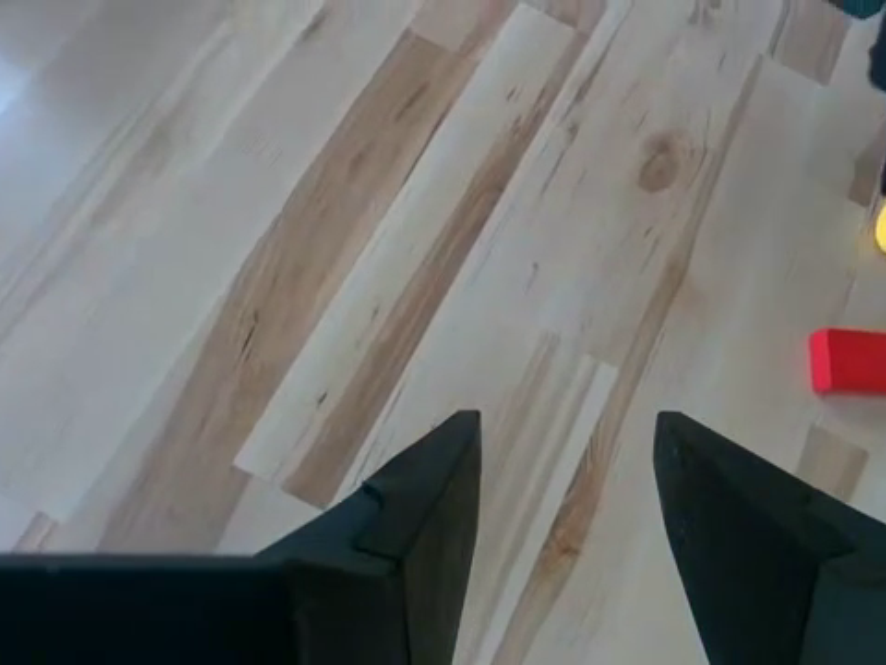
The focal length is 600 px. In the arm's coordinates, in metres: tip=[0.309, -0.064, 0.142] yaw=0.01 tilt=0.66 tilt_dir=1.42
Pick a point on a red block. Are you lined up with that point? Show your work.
Red block: at (864, 362)
Spot straight below the gripper: (502, 491)
Gap right in the image ≈ 0.171 m
Gap up in the image ≈ 0.058 m
Image right, in the arm's axes = (cos(yaw), sin(yaw)) = (cos(0.01), sin(0.01)) = (1.000, 0.010)
Image up, in the arm's axes = (-sin(yaw), cos(yaw)) = (-0.010, 1.000)
Move = gap right * image right + gap up * image up = 0.171 * (1.000, 0.010) + 0.058 * (-0.010, 1.000) = (0.170, 0.060) m
New position = tip + move = (0.309, -0.064) + (0.170, 0.060) = (0.479, -0.004) m
Distance to move = sqrt(0.170^2 + 0.060^2) = 0.180 m
Lined up (within 0.02 m)? 0.180 >= 0.02, so no
